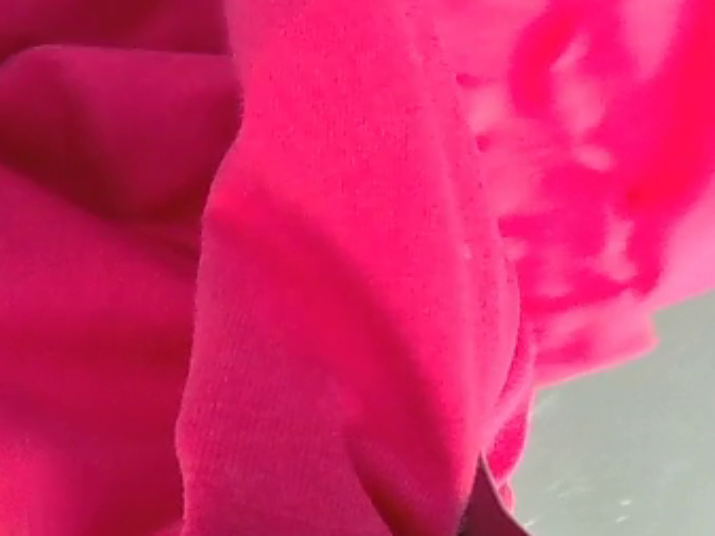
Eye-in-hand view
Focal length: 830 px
Compute the depth of pixel (107,49) in camera coordinates. Report lengths in millimeters. Return JSON.

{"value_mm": 180}

Determine the distance from pixel (49,115) to pixel (107,49). Report lengths in millimeters. Return JSON.

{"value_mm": 19}

Of pixel (646,475) and pixel (338,43), is the latter farther from the camera? Return JSON.

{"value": false}

